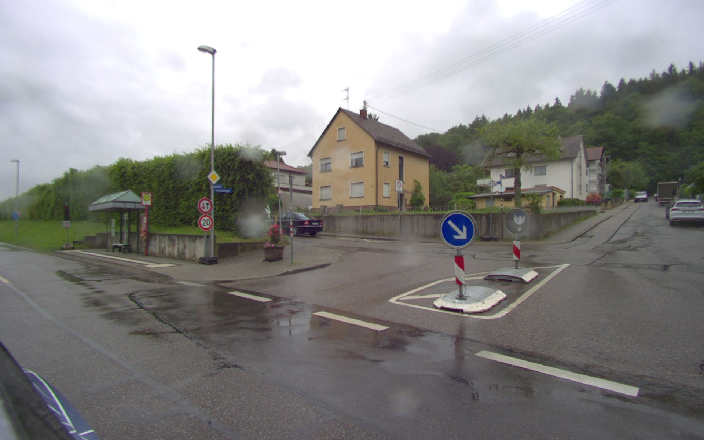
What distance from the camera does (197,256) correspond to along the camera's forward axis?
47.3 feet

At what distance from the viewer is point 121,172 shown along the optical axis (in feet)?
80.9

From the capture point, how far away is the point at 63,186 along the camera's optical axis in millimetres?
34318

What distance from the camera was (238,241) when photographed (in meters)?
15.4

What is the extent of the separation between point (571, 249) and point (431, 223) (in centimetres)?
1423

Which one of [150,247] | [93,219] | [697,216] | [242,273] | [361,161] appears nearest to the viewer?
[242,273]

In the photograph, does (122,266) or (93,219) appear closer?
(122,266)

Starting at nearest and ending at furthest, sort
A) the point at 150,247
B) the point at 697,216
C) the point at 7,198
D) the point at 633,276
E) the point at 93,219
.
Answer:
the point at 633,276
the point at 150,247
the point at 697,216
the point at 93,219
the point at 7,198

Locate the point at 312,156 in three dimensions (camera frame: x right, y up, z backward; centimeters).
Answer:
(-349, 621, -3745)

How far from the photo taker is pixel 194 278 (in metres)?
11.1

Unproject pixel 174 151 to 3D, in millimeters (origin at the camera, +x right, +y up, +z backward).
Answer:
(-9803, 3740, -20812)

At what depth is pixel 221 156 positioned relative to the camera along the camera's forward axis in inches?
653

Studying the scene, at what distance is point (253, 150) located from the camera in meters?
16.3

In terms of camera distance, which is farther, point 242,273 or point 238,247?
point 238,247

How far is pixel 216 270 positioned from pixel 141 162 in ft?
52.6

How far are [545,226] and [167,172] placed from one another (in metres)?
19.6

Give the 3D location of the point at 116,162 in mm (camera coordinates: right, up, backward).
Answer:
(-16046, 3836, -25492)

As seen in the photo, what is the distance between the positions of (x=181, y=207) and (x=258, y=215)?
6462 mm

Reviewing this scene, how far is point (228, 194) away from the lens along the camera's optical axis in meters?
16.5

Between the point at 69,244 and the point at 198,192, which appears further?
the point at 69,244

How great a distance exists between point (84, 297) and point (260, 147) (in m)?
10.7

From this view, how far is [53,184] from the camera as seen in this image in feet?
138

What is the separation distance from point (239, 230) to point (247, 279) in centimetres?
589
